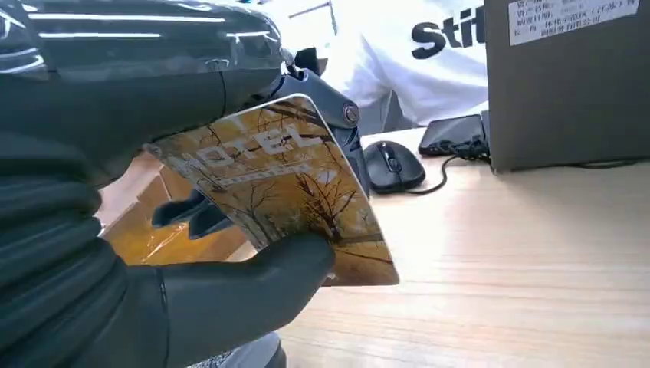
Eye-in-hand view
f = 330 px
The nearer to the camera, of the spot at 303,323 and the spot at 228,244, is the spot at 303,323.
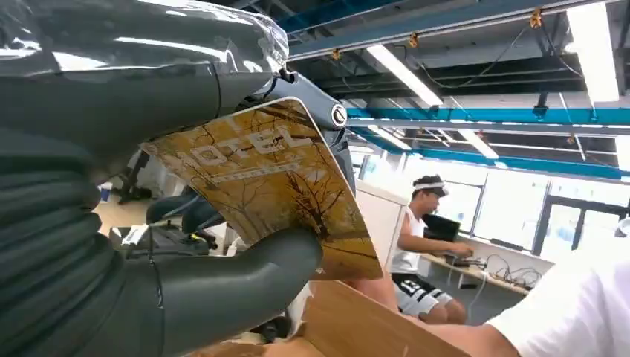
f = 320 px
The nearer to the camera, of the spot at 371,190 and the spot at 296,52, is the spot at 371,190.
